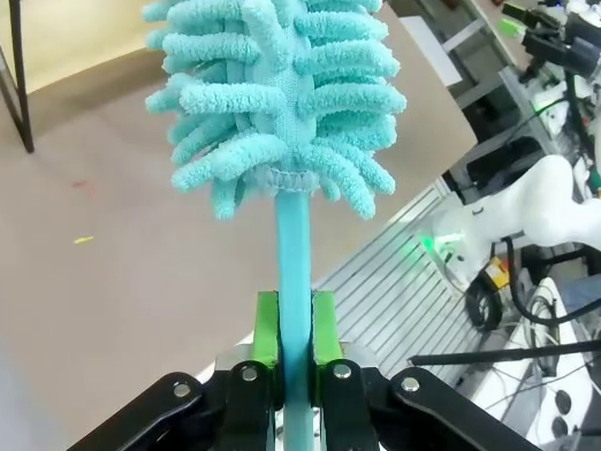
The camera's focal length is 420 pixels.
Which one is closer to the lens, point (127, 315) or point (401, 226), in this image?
Point (127, 315), it seems.
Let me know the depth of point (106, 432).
I'd estimate 3.1 inches.
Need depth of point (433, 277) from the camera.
Maybe 42.8 inches.
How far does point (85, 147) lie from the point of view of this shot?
23.5 inches from the camera.
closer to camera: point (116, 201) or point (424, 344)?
Going with point (116, 201).
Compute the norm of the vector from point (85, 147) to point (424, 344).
Somewhere around 35.1 inches.
